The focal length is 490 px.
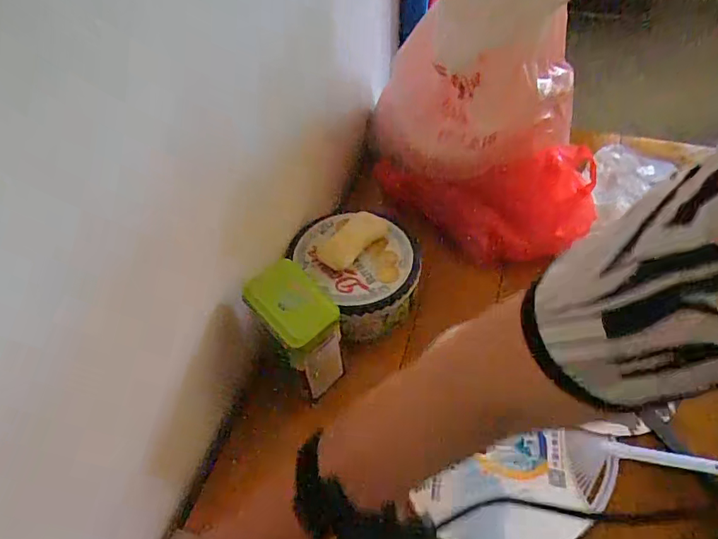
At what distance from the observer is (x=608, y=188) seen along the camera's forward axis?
2.043 feet

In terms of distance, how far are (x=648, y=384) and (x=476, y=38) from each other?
488 millimetres

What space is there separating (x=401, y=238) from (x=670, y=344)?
1.255ft

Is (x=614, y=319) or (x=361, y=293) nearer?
(x=614, y=319)

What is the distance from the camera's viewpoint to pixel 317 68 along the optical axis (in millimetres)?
633

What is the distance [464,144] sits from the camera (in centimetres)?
55.2

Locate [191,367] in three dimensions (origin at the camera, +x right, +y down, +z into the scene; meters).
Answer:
(-0.159, 0.092, 0.465)

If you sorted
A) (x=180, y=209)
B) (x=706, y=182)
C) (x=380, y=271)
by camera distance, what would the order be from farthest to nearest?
(x=180, y=209), (x=380, y=271), (x=706, y=182)

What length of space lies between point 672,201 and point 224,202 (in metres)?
0.680

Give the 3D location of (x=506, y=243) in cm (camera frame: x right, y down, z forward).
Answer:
(18.4, -3.2, 61.2)

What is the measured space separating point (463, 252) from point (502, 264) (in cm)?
5.0

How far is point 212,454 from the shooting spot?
468mm

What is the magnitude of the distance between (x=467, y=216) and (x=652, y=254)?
1.334 feet

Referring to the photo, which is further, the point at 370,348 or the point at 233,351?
the point at 370,348

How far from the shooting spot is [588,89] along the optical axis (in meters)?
0.667

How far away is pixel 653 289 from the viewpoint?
20.1 cm

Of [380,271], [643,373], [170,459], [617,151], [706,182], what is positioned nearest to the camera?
[706,182]

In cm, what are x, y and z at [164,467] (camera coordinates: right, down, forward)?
(-18.0, 18.4, 45.5)

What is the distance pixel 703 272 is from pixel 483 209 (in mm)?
418

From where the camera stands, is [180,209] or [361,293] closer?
[361,293]

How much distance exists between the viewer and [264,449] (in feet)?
1.586

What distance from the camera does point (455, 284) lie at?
0.616 meters

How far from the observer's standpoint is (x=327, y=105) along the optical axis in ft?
2.221
